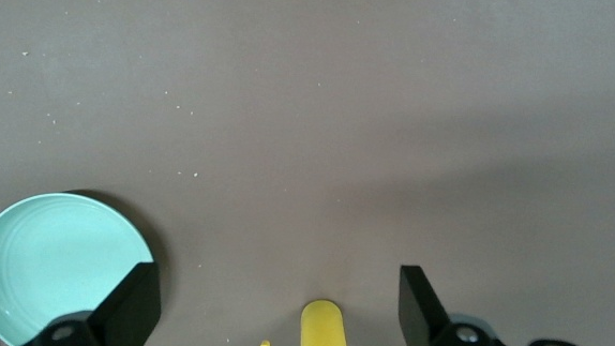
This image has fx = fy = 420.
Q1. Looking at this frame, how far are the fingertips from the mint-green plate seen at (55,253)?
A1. 42.0 centimetres

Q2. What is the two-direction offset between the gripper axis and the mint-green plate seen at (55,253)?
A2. left 27.6 centimetres, then down 12.1 centimetres

